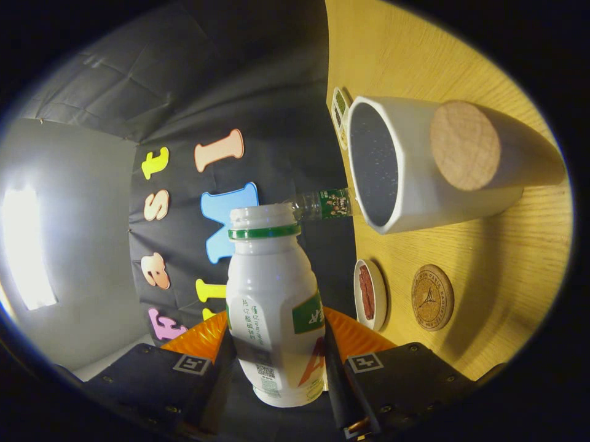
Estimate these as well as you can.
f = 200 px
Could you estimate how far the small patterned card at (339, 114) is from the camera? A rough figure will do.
Roughly 43 cm
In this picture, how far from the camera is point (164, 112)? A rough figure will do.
Roughly 73 cm
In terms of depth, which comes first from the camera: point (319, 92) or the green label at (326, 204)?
The green label at (326, 204)
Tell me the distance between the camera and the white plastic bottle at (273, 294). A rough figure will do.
Roughly 9 cm
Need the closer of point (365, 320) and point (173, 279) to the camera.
Point (365, 320)
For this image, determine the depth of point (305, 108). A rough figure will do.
Roughly 77 cm
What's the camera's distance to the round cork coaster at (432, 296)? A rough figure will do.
Roughly 14 cm
